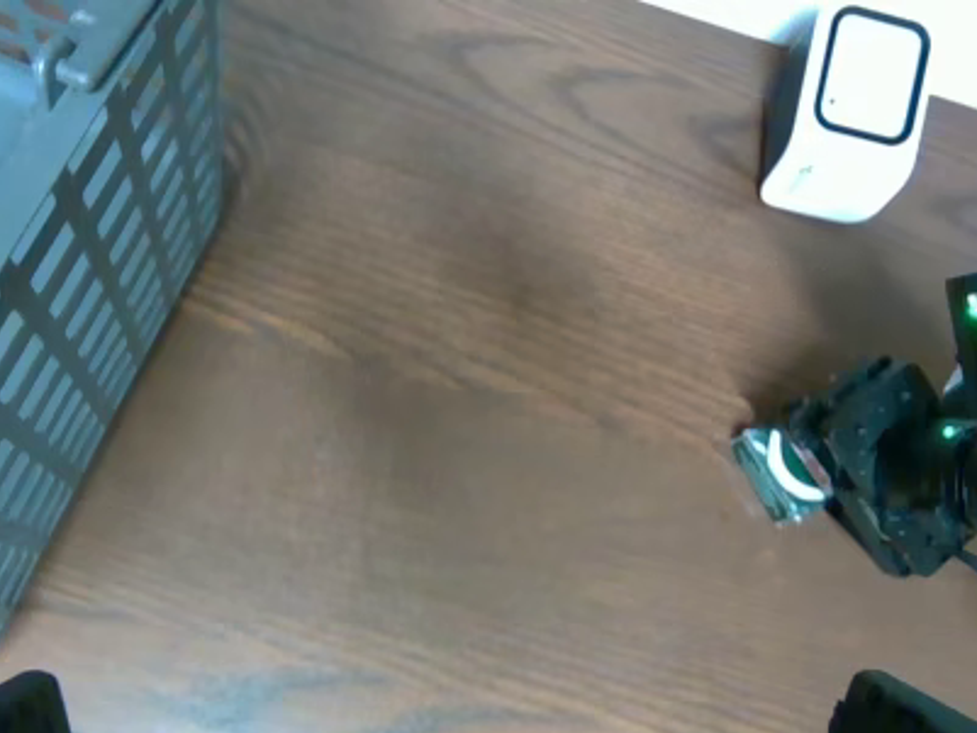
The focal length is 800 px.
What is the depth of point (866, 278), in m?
0.579
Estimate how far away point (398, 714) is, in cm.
45.7
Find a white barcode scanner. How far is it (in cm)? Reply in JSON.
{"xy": [846, 105], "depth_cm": 52.8}
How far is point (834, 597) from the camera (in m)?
0.512
